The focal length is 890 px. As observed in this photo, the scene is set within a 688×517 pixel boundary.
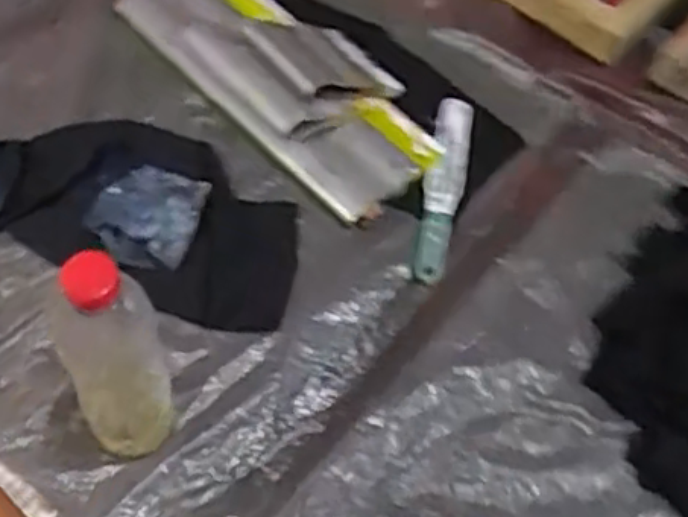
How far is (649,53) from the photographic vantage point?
3.069 feet

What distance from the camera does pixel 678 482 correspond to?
712 millimetres

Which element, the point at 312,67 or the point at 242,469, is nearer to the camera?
the point at 242,469

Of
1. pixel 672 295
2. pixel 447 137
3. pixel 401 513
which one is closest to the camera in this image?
pixel 401 513

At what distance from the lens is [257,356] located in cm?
74.4

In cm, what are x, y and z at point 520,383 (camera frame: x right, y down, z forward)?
(14.4, 10.2, 73.7)

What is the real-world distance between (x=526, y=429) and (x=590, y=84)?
1.268 ft

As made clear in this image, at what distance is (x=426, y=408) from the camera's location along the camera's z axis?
729 millimetres

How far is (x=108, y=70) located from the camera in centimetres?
98.2

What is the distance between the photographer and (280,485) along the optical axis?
692 mm

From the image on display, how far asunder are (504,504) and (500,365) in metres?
0.11

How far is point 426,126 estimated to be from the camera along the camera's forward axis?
89.5 cm

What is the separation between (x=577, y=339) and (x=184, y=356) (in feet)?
1.10

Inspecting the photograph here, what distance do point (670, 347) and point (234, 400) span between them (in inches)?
14.39

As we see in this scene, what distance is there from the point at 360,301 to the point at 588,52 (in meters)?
0.40

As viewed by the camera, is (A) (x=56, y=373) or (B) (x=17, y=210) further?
(B) (x=17, y=210)

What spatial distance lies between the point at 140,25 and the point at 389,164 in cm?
31.5

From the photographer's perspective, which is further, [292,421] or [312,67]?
[312,67]

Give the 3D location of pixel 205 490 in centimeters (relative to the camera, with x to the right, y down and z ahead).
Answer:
(-10.5, 17.6, 67.8)

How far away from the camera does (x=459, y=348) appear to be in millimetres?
756

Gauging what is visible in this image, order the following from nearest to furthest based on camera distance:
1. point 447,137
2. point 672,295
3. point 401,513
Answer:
1. point 401,513
2. point 672,295
3. point 447,137

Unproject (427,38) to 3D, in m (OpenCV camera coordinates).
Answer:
(0.089, -0.235, 0.958)

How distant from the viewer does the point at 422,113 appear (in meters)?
0.90
